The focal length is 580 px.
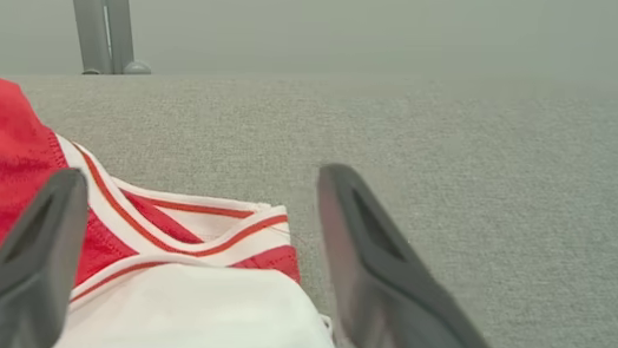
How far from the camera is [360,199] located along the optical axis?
10.2cm

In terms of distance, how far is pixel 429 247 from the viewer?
0.30m

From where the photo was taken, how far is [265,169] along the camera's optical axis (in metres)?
0.34

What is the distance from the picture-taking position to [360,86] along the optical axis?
1.454 feet

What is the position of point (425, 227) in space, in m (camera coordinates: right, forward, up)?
(0.056, 0.314, -0.026)

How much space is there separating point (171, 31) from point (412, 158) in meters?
0.33

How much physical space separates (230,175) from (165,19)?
12.36 inches

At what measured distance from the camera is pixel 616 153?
1.327 feet

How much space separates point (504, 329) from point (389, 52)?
40.7 cm

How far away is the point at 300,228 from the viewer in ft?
0.98

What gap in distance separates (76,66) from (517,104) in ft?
1.42

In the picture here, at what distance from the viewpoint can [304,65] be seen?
0.62m

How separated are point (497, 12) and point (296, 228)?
415 millimetres

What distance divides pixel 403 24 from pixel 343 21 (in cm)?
6.0

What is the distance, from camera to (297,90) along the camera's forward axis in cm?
43.1

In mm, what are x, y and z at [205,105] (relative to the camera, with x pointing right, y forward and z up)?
(-72, 401, 48)

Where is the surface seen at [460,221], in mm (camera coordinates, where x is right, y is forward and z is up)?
(75, 324, -24)

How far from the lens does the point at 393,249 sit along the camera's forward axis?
9.4 cm
